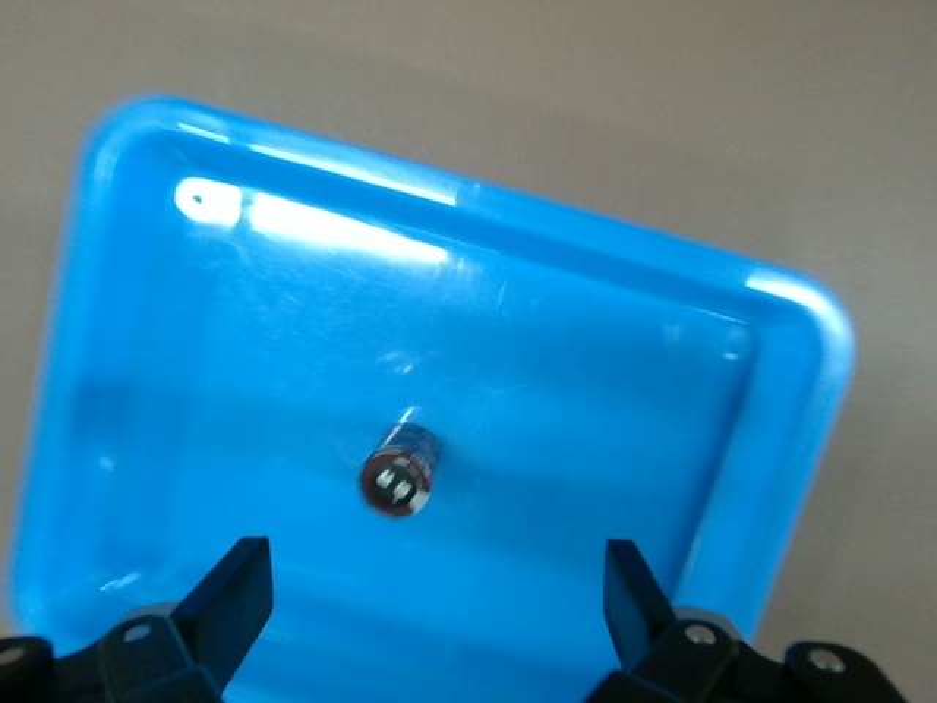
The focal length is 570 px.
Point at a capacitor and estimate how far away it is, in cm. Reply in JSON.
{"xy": [398, 467], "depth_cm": 23.4}
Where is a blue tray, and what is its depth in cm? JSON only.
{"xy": [278, 292], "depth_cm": 26.6}
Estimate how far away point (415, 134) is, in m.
0.256
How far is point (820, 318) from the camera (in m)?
0.233
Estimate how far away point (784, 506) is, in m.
0.248
